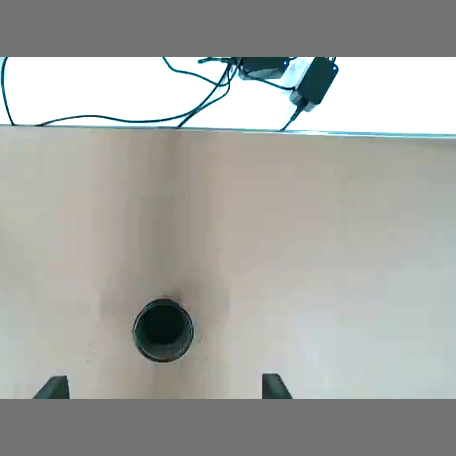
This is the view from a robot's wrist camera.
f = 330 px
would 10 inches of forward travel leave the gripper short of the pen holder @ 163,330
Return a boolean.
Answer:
true
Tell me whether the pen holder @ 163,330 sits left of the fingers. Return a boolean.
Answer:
true
